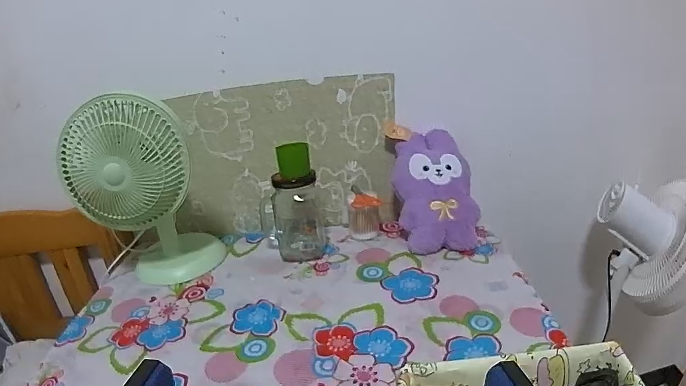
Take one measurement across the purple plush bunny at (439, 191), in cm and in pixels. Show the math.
True size ~ 12.1 cm
Edges: (401, 199), (470, 185)
Size in pixels = sqrt((470 - 401)**2 + (199 - 185)**2) = 70 px
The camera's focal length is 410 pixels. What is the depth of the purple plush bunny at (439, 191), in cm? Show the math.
Distance from the camera = focal length * true size / size in pixels = 410 * 12.1 / 70 = 70.9 cm
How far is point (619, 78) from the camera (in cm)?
64.9
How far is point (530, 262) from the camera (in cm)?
84.4
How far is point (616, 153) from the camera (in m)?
0.723
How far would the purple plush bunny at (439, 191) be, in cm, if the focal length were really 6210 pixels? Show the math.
Distance from the camera = focal length * true size / size in pixels = 6210 * 12.1 / 70 = 1073.4 cm
